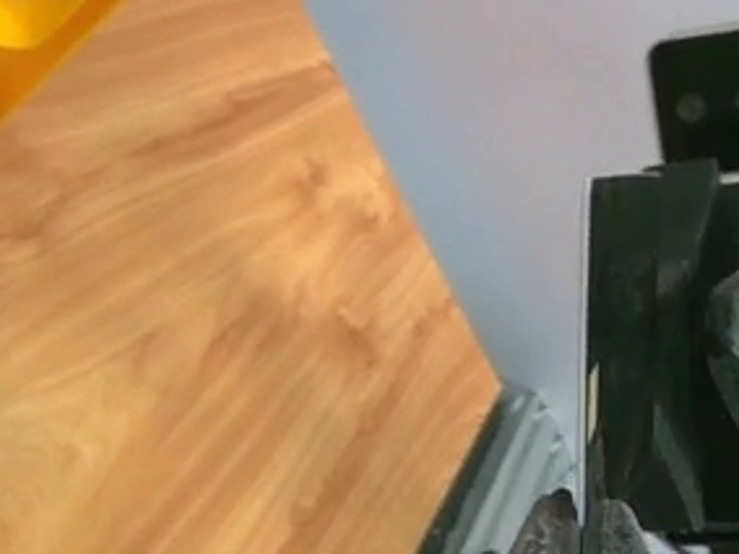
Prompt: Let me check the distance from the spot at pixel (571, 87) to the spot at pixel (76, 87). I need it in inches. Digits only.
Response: 14.1

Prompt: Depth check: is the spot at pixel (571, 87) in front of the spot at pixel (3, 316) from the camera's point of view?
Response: No

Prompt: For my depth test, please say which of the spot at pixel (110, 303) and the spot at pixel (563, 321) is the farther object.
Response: spot at pixel (563, 321)

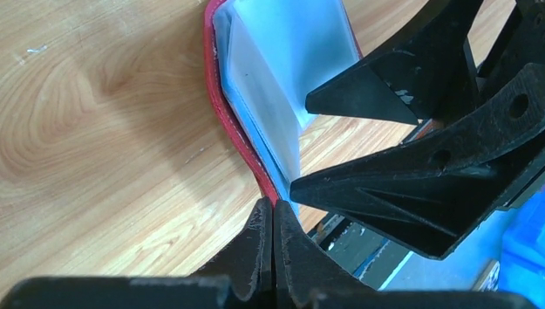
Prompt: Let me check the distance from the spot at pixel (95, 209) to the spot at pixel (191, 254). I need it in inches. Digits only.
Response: 2.7

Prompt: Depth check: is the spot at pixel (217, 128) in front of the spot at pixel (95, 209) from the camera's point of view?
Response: No

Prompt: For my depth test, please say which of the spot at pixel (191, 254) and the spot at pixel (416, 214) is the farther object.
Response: spot at pixel (191, 254)

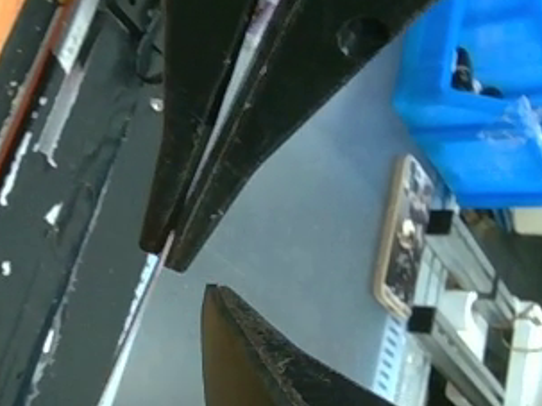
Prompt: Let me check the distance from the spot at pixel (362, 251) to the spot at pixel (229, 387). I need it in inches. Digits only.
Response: 24.4

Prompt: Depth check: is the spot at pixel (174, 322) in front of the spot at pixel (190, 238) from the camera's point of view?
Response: No

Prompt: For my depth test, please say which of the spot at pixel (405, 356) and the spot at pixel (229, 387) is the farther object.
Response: spot at pixel (405, 356)

